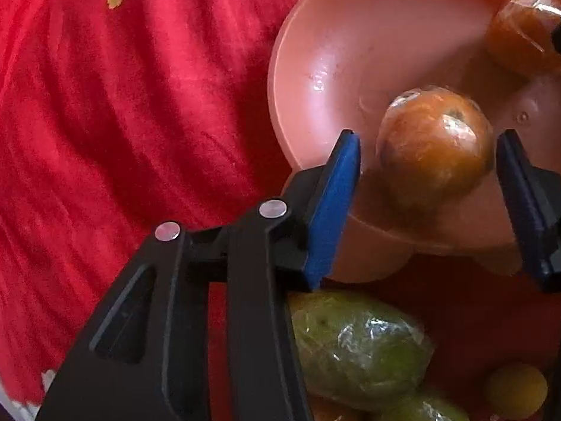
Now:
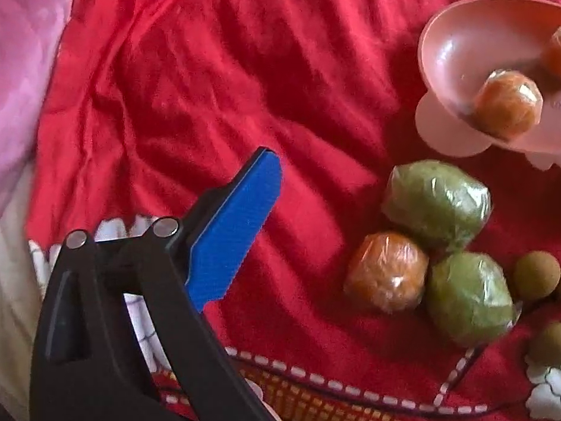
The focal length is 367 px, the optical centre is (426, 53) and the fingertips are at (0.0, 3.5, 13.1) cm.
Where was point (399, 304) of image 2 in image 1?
out of view
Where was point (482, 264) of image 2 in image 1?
[432, 415]
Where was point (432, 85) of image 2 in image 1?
[295, 150]
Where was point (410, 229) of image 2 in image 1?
[321, 397]
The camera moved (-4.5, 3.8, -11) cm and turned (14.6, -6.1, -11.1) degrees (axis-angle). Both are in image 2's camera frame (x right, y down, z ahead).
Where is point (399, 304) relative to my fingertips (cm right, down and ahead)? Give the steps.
Same point in image 1: out of view, so can't triangulate
Depth by eye ≈ 13.6 cm
Right of the camera ≈ -1.2 cm
Down from the camera ≈ 11.3 cm
From the fingertips = (right, down, depth) - fingertips = (-1.2, 11.3, 13.6) - (0.0, 3.5, 13.1) = (-1.2, 7.8, 0.5) cm
Would the fingertips close on that exact spot? no
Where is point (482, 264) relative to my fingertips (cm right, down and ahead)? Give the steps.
Same point in image 1: (432, 415)
Lens distortion: too large to triangulate
Depth by eye ≈ 15.2 cm
Right of the camera ≈ 2.7 cm
Down from the camera ≈ 10.1 cm
From the fingertips = (right, down, depth) - fingertips = (2.7, 10.1, 15.2) - (0.0, 3.5, 13.1) = (2.7, 6.6, 2.1) cm
Would the fingertips close on that exact spot? no
